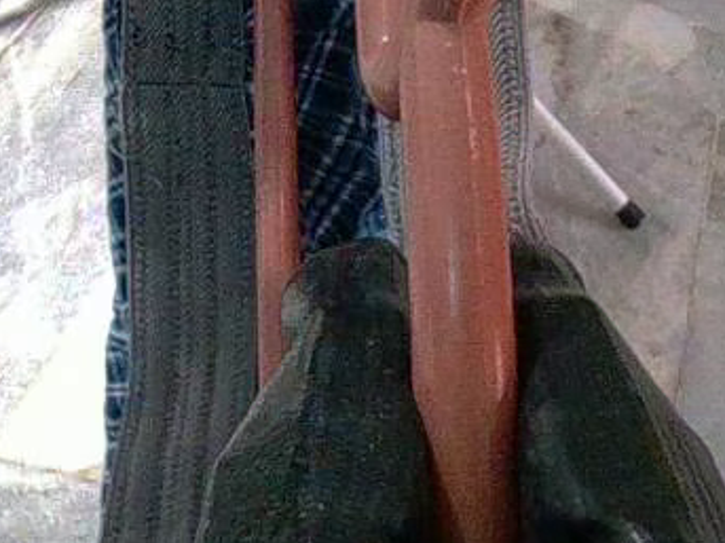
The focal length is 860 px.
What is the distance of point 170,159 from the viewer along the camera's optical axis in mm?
159

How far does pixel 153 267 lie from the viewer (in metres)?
0.161

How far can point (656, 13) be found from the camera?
4.131 ft

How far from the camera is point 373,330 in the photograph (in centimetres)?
7.1

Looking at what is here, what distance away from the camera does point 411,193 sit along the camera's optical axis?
0.069m

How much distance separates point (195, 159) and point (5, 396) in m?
0.813

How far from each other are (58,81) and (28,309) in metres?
0.351

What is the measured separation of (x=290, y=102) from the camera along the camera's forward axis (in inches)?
5.48

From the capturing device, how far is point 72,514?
0.825 metres

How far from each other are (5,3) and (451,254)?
131.7 cm

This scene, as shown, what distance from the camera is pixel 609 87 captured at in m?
1.164

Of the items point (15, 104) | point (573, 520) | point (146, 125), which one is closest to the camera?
point (573, 520)

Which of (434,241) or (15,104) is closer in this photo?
(434,241)

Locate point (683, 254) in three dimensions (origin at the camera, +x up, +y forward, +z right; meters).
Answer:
(0.020, 1.003, 0.383)

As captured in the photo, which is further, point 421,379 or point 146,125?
point 146,125

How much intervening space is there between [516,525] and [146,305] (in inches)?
4.35

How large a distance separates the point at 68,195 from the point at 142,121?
0.924m

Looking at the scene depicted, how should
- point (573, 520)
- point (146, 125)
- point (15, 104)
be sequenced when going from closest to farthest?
point (573, 520) < point (146, 125) < point (15, 104)

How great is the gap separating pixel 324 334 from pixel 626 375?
0.079 ft

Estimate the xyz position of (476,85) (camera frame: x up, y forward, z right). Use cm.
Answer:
(1.5, 7.0, 0.9)

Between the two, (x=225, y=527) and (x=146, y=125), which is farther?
(x=146, y=125)

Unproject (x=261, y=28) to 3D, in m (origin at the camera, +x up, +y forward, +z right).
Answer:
(0.040, 0.142, -0.017)

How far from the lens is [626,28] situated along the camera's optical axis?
123.7 cm
